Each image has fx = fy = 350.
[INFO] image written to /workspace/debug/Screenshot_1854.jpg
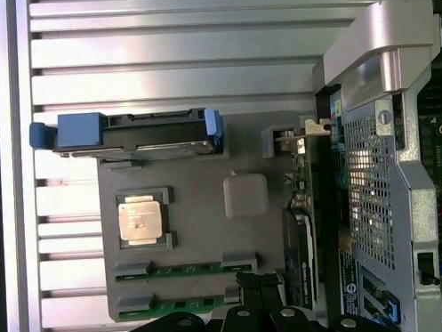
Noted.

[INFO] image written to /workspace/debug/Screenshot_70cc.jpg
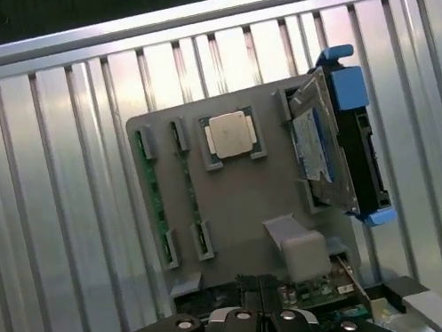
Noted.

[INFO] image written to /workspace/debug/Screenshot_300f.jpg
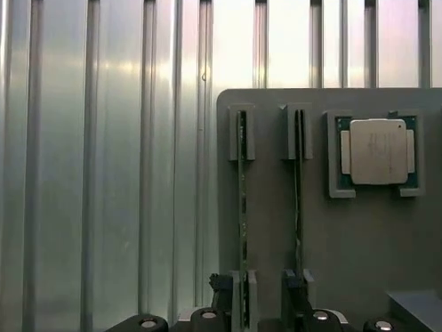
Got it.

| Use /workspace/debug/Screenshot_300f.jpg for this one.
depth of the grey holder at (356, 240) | 23.6 cm |
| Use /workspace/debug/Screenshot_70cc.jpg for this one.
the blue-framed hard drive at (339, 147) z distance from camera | 22.7 cm |
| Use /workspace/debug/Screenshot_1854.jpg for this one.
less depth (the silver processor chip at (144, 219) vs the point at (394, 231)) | The point at (394, 231) |
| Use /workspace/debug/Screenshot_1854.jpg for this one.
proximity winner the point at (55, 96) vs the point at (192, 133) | The point at (192, 133) |
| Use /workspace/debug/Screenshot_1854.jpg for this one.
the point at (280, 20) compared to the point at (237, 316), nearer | The point at (237, 316) |
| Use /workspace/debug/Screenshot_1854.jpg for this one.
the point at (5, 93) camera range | 38.7 cm |
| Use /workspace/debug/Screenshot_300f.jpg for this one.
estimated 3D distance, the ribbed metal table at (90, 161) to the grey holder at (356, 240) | 19.1 cm |
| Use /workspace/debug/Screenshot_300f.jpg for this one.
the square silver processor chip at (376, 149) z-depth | 22.2 cm |
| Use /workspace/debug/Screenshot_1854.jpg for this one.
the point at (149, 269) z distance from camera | 36.7 cm |
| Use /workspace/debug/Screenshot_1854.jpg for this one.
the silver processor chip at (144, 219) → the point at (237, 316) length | 26.8 cm |
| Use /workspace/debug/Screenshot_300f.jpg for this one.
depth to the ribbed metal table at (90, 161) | 24.8 cm |
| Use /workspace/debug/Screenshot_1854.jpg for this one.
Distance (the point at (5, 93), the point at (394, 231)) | 40.3 cm |
